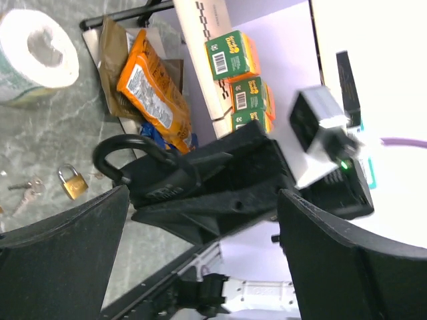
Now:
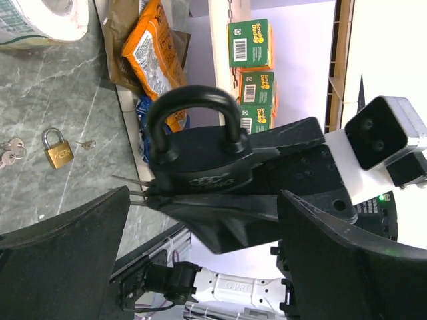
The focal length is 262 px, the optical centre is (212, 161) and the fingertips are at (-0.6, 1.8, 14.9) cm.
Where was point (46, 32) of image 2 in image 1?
[41, 83]
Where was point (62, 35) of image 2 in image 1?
[56, 82]
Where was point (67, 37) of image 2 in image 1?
[61, 84]
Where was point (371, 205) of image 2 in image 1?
[336, 175]
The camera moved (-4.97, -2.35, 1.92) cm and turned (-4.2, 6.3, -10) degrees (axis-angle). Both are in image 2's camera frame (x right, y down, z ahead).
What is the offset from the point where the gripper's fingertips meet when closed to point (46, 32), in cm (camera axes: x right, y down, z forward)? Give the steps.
Same point in image 1: (41, 83)
Lens distortion: small
With the camera's turn undone = (41, 83) rotated by (4.2, -6.3, 10) degrees = (11, 19)
Parallax in x = 11 - 46 = -35 px
Pixels from centre = 11 - 212 = -201 px
Depth = (focal length · move right - pixels from centre · move ahead) / parallax = (262 · (-4.97) - (-201) · 1.92) / (-35) = (-1302.14 - (-385.92)) / (-35) = -916.22 / (-35) = 26.2 cm
Right of the camera ≈ -16.9 cm
Down from the camera ≈ -13.2 cm
Offset = (right, down, depth) - fingertips = (-16.9, -13.2, 26.2) - (-0.6, 1.8, 14.9) = (-16.3, -15.0, 11.3) cm
Between the fingers? no
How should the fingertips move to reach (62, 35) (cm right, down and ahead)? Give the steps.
Same point in image 1: (56, 82)
Lens distortion: small
With the camera's turn undone = (56, 82) rotated by (4.2, -6.3, 10) degrees = (29, 22)
Parallax in x = 29 - 62 = -33 px
Pixels from centre = 29 - 212 = -183 px
Depth = (focal length · move right - pixels from centre · move ahead) / parallax = (262 · (-4.97) - (-183) · 1.92) / (-33) = (-1302.14 - (-351.36)) / (-33) = -950.78 / (-33) = 28.8 cm
Right of the camera ≈ -16.8 cm
Down from the camera ≈ -14.1 cm
Offset = (right, down, depth) - fingertips = (-16.8, -14.1, 28.8) - (-0.6, 1.8, 14.9) = (-16.2, -15.9, 13.9) cm
Between the fingers? no
